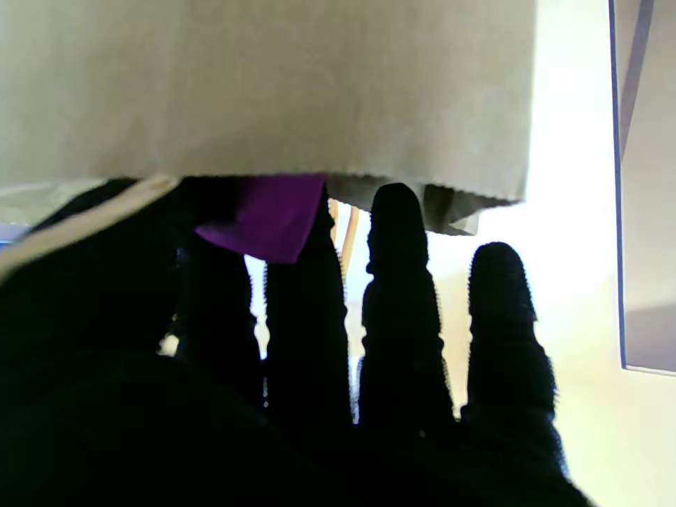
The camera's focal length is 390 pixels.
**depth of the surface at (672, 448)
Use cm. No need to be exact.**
Looks like 41 centimetres.

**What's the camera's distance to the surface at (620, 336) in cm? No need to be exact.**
I'd say 44 centimetres.

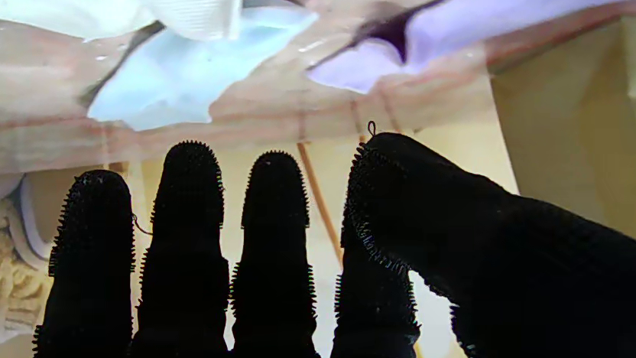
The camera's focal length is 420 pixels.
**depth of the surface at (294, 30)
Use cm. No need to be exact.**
Looks like 21 centimetres.

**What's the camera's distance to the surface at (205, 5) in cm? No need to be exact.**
I'd say 15 centimetres.

